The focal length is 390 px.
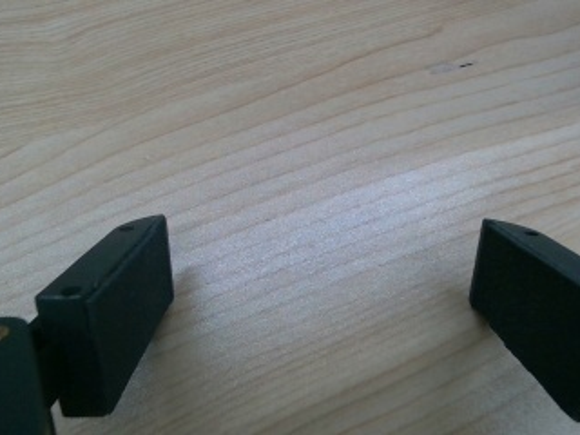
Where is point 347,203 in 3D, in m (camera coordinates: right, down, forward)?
(0.017, -0.004, 0.117)

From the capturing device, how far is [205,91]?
137 millimetres

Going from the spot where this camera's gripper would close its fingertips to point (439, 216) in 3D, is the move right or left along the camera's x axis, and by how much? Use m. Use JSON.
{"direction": "right", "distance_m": 0.035}

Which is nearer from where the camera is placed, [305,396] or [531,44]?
[305,396]

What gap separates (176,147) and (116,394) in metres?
0.080

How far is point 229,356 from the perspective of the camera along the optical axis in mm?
96

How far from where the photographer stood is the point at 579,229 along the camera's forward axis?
0.378 feet

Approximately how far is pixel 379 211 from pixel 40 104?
0.389ft

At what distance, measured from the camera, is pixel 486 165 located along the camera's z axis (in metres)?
0.125

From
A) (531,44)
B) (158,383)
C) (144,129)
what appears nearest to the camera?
(158,383)

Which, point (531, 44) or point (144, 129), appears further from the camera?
point (531, 44)

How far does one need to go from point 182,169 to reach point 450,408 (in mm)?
97

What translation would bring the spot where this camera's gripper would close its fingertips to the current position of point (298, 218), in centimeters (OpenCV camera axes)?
(-0.6, -0.6, 0.2)

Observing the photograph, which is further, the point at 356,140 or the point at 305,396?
the point at 356,140

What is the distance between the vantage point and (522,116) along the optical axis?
13.6 cm

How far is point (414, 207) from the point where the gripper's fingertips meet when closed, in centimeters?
3.0

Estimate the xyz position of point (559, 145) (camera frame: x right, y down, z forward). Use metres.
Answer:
(0.089, -0.024, 0.130)

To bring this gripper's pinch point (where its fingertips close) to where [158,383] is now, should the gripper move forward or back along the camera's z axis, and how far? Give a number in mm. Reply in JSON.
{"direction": "back", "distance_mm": 20}

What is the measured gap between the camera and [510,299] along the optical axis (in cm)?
7.5

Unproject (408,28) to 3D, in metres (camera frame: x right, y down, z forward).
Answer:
(0.047, -0.076, 0.156)

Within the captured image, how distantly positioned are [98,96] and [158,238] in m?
0.081

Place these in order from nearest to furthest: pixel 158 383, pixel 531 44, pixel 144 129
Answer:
pixel 158 383, pixel 144 129, pixel 531 44

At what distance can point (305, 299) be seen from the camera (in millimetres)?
103

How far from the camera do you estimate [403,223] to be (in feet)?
0.376

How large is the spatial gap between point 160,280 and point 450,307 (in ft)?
0.241

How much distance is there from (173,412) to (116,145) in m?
0.082

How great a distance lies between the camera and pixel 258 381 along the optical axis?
0.306 feet
